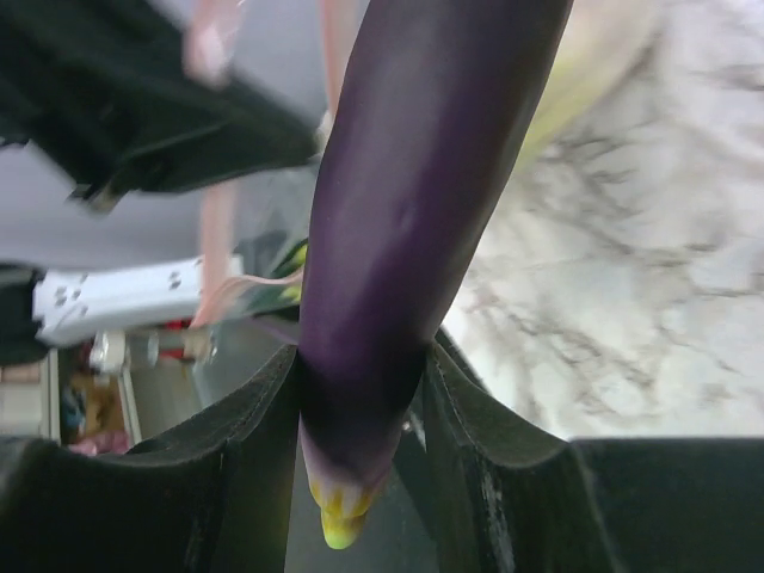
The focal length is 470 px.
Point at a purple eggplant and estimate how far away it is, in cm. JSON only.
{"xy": [447, 76], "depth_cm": 9.5}
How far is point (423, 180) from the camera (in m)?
0.103
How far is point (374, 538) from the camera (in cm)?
53.0
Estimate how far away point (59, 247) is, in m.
0.672
